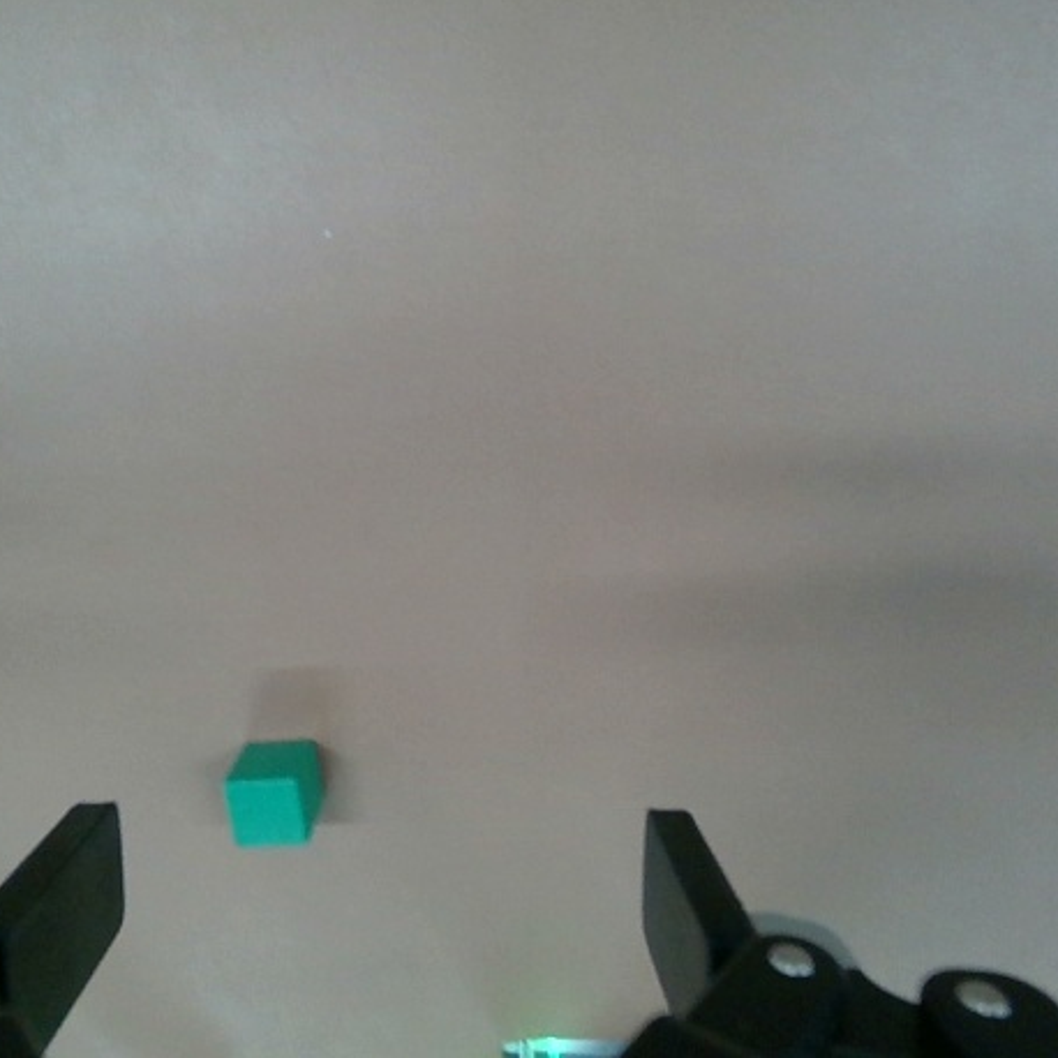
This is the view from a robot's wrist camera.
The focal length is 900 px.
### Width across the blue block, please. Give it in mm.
Approximately 62 millimeters.

